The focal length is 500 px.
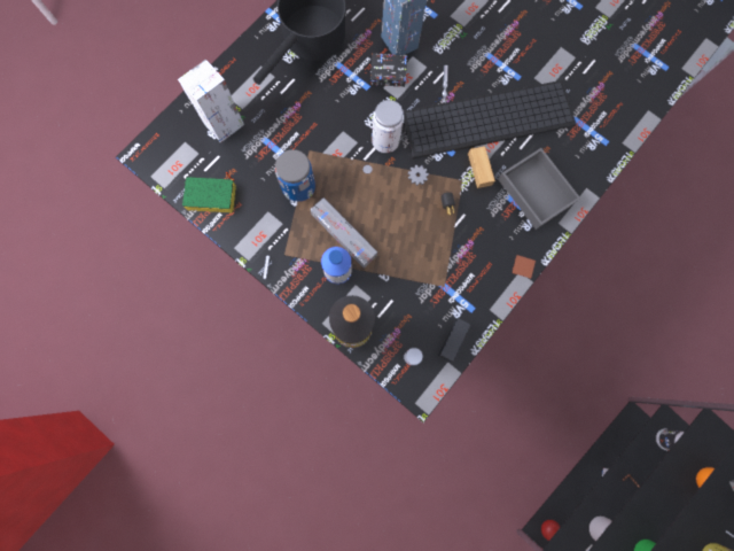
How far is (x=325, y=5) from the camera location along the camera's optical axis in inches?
52.92

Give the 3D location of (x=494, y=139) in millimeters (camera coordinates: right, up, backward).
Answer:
(325, 346, -1275)

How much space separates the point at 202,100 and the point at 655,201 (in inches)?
70.37

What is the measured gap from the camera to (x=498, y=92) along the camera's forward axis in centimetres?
130.4

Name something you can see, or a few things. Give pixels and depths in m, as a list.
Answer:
- box [211,100]: 1.114 m
- pot [307,23]: 1.342 m
- bottle [351,320]: 0.878 m
- keyboard [487,118]: 1.283 m

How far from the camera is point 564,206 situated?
1.255 metres

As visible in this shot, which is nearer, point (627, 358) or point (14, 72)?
point (627, 358)

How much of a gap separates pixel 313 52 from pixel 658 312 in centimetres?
158.9

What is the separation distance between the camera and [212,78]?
1.088 meters

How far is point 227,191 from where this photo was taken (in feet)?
3.975

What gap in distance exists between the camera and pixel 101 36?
2121 mm

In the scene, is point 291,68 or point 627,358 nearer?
point 291,68

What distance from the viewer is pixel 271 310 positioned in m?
1.904

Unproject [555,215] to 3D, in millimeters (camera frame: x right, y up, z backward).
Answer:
(456, 146, -1213)

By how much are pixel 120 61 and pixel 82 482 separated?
1659 millimetres

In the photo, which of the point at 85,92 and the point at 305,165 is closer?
the point at 305,165

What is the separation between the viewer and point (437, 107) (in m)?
1.286

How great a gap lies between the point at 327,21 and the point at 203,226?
0.645 meters
